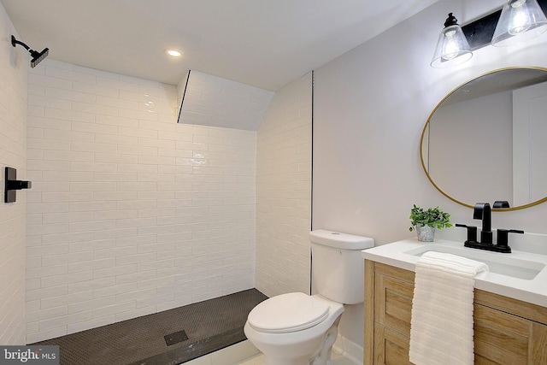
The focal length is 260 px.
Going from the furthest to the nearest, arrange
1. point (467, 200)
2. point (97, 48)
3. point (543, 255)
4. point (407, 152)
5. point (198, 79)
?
point (198, 79)
point (97, 48)
point (407, 152)
point (467, 200)
point (543, 255)

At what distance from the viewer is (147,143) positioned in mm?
2488

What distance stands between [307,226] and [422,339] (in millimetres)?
1380

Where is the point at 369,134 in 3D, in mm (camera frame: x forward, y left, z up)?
(1850, -676, 337)

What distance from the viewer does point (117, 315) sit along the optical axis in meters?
2.32

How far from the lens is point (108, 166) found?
232cm

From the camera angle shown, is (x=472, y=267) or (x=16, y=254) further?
(x=16, y=254)

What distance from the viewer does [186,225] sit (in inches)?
105

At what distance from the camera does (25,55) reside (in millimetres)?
1914

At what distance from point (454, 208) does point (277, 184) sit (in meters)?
1.61

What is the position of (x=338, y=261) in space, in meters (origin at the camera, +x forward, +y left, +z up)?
(1.76, -0.43, -0.53)

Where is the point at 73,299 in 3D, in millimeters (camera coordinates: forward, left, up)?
(2154, 1641, -959)

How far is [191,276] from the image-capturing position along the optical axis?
2.68 metres

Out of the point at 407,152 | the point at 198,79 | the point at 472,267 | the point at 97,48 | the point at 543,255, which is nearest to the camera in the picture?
the point at 472,267

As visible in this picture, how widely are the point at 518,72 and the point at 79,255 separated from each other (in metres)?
3.11

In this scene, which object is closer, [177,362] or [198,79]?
[177,362]

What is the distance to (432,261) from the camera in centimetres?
101

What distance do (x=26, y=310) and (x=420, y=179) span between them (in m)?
2.93

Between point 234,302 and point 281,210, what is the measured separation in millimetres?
1062

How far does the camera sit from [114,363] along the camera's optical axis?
177 centimetres

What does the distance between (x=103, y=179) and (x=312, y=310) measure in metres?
2.02

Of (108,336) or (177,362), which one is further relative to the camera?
(108,336)

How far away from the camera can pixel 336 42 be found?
6.13ft
